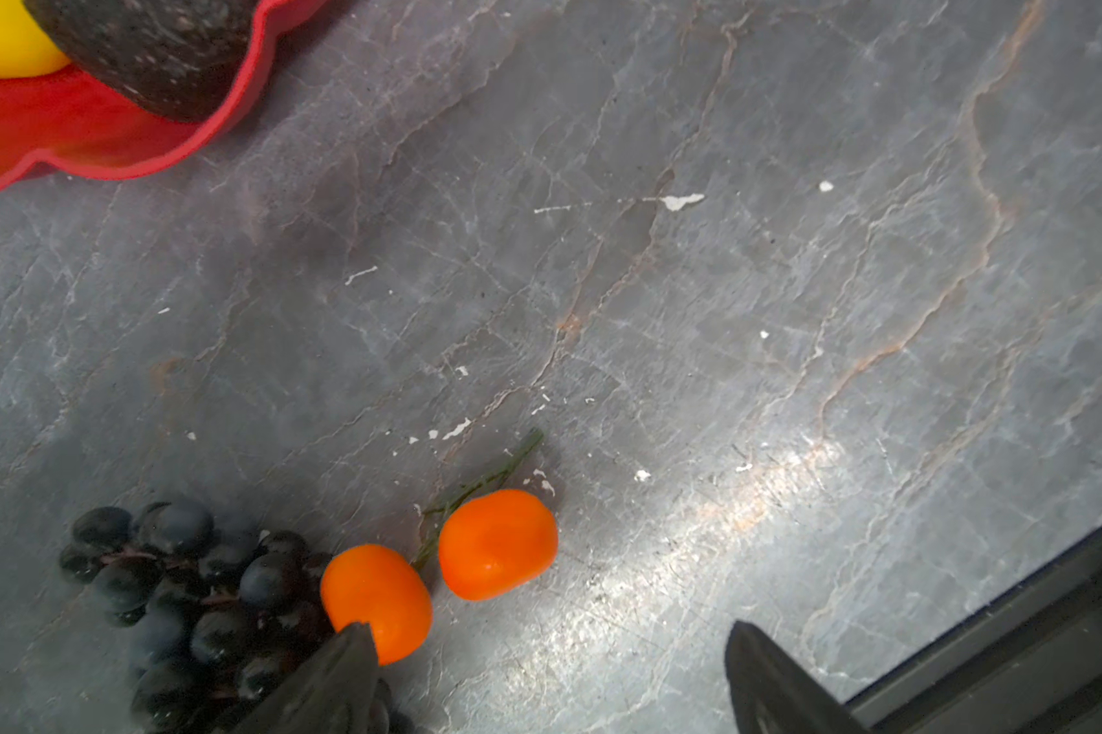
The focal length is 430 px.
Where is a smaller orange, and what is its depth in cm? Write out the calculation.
Pixel: (373, 591)
Opposite edges: (334, 558), (420, 644)
Span in pixels = √((420 − 334)² + (644 − 558)²) = 122 px
True span ≈ 4.2 cm
Distance = focal length × true span / span in pixels = 430 × 4.2 / 122 = 14.8 cm
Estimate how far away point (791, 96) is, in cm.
16.9
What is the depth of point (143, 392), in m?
0.19
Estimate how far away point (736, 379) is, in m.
0.17
